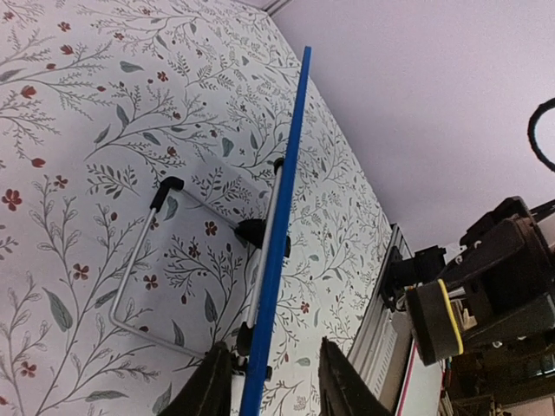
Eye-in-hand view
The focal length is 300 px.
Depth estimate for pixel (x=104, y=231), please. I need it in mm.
218 mm
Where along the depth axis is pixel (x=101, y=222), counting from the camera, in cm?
21.8 cm
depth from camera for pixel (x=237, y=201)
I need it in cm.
35.3 cm
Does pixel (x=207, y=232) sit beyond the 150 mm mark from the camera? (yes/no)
Yes
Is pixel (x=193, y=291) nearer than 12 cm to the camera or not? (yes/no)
No
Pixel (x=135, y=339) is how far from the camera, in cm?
20.3 cm
